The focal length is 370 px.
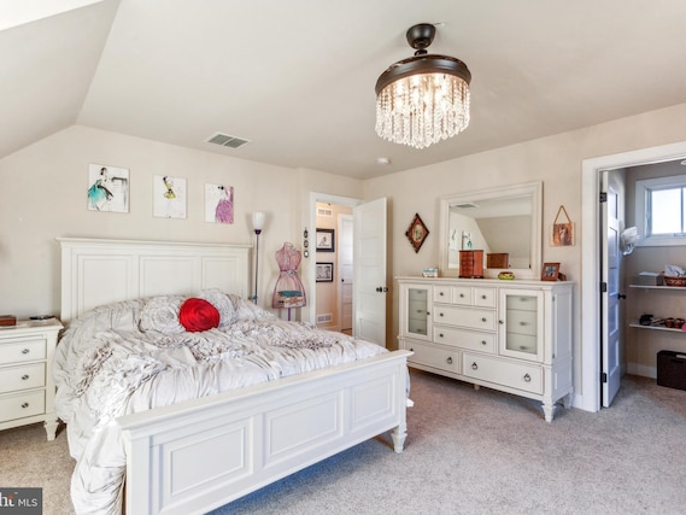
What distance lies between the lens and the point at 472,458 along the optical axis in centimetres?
238

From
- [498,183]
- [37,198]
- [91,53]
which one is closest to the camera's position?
[91,53]

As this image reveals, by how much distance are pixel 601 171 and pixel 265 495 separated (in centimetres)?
349

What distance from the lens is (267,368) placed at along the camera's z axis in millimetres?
1980

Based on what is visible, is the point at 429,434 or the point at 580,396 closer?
the point at 429,434

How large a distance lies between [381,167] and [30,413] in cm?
389

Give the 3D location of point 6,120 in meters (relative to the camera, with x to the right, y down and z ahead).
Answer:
(-1.99, -0.81, 2.22)

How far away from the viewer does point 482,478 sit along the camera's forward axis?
85.4 inches

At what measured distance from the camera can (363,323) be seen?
4.86 m

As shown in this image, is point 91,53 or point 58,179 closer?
point 91,53

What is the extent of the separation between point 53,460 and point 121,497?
3.77 feet

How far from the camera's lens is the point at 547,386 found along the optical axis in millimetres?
2959

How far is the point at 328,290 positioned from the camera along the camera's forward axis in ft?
20.3

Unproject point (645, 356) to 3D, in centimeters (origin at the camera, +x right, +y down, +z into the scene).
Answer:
(338, 110, 417)

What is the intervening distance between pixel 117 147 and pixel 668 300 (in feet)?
19.1

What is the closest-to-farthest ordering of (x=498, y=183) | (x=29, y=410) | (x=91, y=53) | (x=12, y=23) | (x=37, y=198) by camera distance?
(x=12, y=23) < (x=91, y=53) < (x=29, y=410) < (x=37, y=198) < (x=498, y=183)

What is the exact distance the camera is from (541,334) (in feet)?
9.88

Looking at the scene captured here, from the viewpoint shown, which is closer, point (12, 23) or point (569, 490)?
point (12, 23)

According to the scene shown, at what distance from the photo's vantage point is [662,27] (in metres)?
1.80

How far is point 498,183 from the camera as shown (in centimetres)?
378

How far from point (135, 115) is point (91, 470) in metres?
2.51

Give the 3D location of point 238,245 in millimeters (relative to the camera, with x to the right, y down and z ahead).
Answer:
(-1103, -128, 3945)

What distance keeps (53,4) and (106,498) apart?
6.26ft
